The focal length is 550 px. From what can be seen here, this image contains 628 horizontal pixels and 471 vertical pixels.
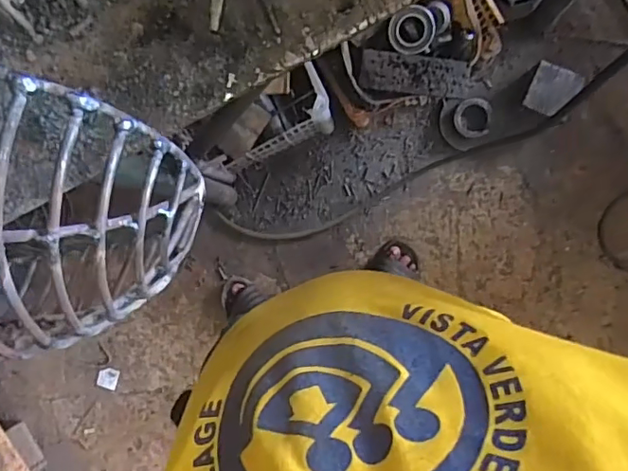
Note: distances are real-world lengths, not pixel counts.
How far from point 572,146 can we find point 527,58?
21.5 centimetres

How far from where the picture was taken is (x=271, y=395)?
0.291 metres

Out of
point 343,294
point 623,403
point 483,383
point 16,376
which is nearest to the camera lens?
point 623,403

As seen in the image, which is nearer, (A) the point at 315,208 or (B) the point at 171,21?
(B) the point at 171,21

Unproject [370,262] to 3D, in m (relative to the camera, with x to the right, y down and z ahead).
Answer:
(0.133, 0.063, 1.299)

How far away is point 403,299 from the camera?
0.339 meters

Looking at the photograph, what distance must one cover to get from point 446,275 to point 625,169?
438mm

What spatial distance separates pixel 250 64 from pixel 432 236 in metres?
0.926

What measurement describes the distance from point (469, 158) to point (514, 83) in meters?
0.182

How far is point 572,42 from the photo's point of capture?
4.061 ft

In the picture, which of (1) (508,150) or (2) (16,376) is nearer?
(1) (508,150)

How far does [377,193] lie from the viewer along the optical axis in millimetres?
1295

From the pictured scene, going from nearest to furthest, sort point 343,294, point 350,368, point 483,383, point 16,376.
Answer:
point 483,383, point 350,368, point 343,294, point 16,376

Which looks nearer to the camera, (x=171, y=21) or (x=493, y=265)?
(x=171, y=21)

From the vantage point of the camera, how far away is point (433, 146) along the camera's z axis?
1274mm

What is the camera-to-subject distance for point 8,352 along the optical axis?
29.5 cm

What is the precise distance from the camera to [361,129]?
126.1cm

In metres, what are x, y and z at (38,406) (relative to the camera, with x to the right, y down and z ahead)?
(-0.697, 0.432, 1.375)

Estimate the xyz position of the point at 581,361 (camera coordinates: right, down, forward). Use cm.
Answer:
(12.7, 6.0, 26.5)

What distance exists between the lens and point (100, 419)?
137.0 cm

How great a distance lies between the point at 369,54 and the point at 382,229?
40.6 cm

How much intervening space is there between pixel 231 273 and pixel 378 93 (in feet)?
1.790

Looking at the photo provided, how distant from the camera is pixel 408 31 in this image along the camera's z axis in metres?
1.064
